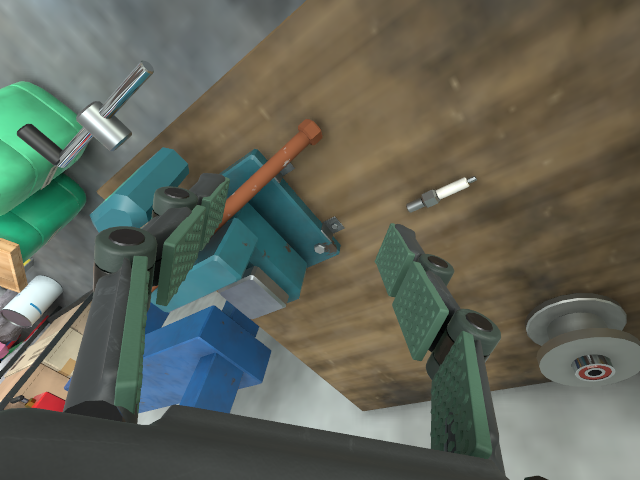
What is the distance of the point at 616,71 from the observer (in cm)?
30.3

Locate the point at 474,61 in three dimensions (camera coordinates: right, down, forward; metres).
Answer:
(0.136, -0.157, 0.315)

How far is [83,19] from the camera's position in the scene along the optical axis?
3.850 ft

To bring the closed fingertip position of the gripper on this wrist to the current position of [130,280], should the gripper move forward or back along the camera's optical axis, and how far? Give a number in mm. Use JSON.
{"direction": "back", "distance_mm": 81}

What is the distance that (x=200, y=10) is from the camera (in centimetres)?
110.1

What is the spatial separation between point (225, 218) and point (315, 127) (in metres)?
0.127

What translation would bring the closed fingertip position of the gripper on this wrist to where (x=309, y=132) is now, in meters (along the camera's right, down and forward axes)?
(-0.004, -0.106, 0.187)

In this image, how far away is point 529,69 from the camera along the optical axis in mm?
313

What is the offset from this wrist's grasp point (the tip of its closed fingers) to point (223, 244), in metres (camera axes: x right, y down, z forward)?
(-0.082, 0.006, 0.157)

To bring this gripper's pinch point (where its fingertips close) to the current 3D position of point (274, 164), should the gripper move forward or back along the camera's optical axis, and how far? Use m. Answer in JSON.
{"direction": "forward", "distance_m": 0.186}

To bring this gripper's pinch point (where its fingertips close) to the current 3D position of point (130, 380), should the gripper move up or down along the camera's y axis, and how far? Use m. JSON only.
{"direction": "down", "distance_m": 0.027}

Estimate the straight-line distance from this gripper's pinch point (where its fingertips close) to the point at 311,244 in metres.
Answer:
0.293

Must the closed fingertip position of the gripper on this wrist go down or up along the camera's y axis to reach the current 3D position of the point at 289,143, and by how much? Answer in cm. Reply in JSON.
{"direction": "up", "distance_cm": 9.5}

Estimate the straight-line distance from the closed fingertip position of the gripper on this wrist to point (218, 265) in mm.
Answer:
173

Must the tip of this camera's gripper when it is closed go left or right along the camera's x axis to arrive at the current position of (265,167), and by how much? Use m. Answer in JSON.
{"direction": "left", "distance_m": 0.048}

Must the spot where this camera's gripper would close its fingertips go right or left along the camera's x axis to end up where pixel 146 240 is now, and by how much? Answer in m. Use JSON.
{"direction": "left", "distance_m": 0.044}

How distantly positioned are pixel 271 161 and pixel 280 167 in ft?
0.035

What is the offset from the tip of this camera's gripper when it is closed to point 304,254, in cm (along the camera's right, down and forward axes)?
(-1.4, 2.1, 30.7)

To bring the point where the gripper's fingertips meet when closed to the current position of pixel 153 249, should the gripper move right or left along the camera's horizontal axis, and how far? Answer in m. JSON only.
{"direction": "left", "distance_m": 0.042}
